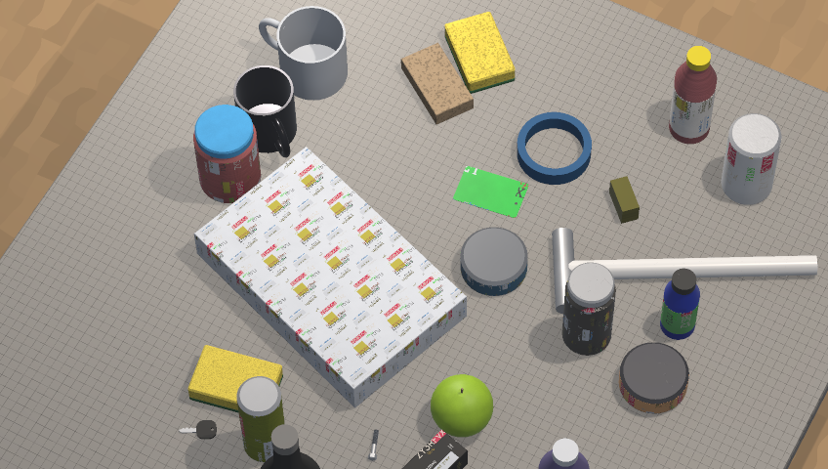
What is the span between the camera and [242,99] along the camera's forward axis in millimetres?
3638

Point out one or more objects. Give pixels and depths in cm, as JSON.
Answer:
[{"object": "box", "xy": [436, 83], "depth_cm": 366.8}, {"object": "card", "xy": [490, 191], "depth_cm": 361.1}]

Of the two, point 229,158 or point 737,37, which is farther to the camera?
point 737,37

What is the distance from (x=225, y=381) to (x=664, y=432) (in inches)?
21.36

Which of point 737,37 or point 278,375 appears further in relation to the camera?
point 737,37

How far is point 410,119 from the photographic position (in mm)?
3669

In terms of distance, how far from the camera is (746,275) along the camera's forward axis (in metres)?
3.53

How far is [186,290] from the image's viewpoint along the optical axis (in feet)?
11.63

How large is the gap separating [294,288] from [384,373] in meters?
0.16

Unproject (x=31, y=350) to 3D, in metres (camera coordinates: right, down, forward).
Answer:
(-0.477, 0.144, 3.504)

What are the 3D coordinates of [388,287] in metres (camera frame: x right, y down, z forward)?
(-0.032, 0.066, 3.483)

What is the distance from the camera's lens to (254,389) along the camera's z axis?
3322mm

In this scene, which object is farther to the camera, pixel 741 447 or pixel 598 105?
pixel 598 105

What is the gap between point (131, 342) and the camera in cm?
350.8

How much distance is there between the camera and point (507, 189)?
3613 mm

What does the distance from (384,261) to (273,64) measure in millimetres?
366

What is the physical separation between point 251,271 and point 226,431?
205mm

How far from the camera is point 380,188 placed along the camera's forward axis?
361.7cm
